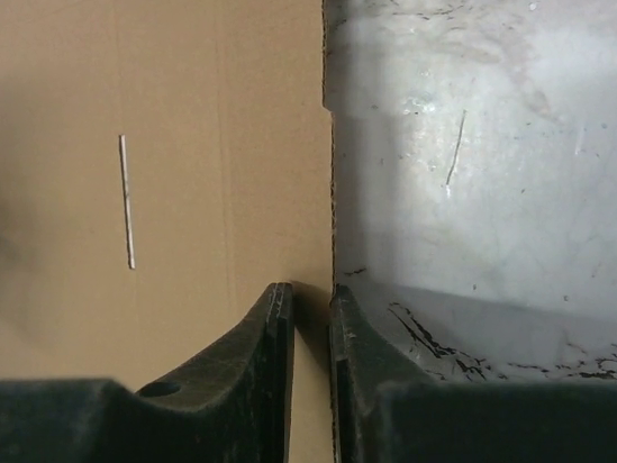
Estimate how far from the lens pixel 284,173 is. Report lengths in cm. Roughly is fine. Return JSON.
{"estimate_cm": 16}

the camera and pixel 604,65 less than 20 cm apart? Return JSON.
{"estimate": true}

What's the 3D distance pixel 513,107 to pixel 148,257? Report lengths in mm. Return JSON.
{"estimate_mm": 160}

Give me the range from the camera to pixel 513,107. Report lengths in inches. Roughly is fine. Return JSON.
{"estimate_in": 5}

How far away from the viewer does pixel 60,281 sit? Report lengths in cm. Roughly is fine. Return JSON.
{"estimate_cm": 27}

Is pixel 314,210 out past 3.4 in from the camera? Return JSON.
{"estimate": true}

